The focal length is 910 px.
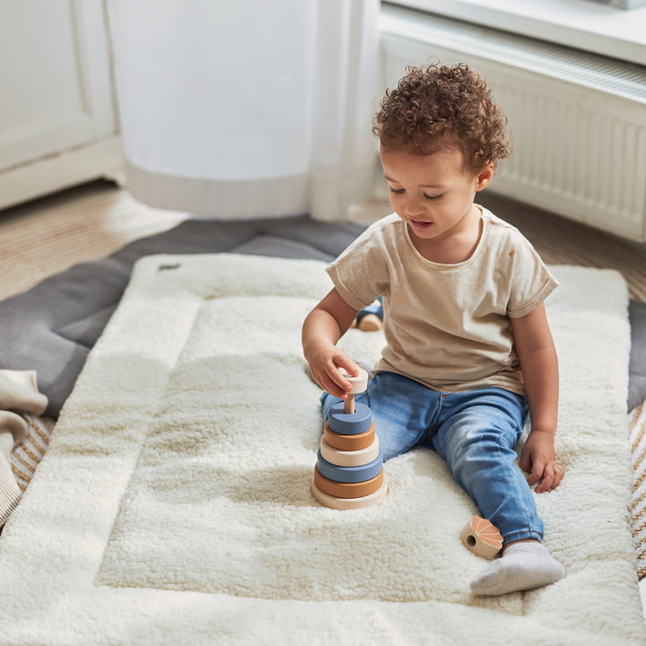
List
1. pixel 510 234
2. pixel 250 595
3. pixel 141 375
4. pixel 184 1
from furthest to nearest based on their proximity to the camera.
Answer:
pixel 184 1 → pixel 141 375 → pixel 510 234 → pixel 250 595

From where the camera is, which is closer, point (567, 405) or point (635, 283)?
point (567, 405)

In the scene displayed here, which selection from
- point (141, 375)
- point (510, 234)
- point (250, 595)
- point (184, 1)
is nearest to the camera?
point (250, 595)

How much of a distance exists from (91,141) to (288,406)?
126 cm

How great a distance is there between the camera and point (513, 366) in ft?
4.37

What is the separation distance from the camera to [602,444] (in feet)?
4.35

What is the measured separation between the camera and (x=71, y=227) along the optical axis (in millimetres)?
2283

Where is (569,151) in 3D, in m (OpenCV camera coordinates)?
(0.54, -0.38, 2.01)

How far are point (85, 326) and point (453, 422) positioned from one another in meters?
0.79

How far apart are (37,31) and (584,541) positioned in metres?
1.71

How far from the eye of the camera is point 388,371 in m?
1.35

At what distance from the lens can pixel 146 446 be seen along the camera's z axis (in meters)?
1.36

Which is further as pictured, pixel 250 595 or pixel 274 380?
pixel 274 380

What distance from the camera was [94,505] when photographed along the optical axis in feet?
4.09

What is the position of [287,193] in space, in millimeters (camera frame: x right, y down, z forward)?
(-85, -311, 2184)

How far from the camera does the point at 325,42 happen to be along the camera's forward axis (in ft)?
6.67

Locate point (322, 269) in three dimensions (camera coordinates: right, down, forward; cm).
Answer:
(0, -10, 179)

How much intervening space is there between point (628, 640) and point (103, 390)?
2.87 ft

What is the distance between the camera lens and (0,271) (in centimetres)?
207

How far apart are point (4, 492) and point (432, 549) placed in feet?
2.00

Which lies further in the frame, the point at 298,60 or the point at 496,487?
the point at 298,60

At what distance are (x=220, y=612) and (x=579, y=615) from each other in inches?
16.3

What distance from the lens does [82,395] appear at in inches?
58.1
